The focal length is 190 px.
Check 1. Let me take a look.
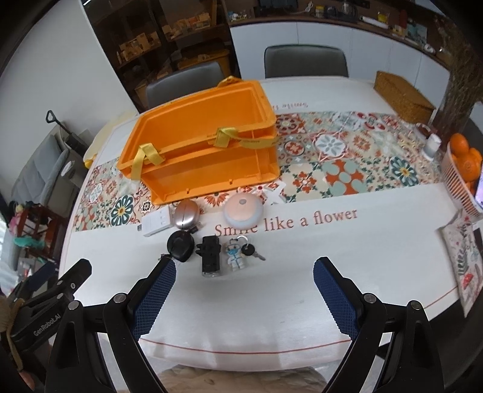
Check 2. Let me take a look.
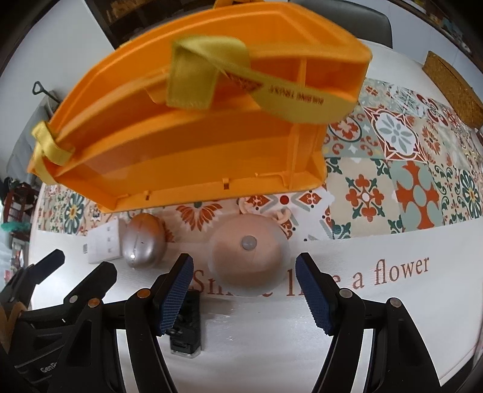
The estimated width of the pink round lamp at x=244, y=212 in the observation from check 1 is 7.2 centimeters.
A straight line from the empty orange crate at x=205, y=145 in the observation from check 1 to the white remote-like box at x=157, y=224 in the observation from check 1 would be 19.9 centimeters long.
